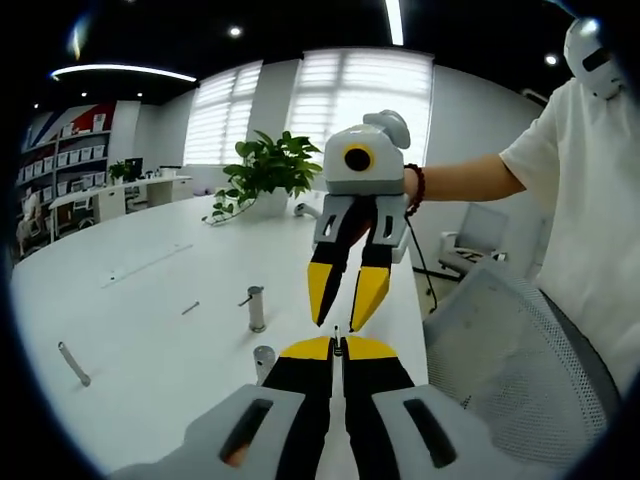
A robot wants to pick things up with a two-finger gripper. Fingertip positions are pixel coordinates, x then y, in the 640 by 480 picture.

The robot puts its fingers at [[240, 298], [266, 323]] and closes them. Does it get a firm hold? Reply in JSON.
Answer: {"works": true}

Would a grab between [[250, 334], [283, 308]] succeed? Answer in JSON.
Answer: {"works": false, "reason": "misses"}

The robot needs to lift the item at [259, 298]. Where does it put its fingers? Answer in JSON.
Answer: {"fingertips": [[233, 316], [270, 300]]}

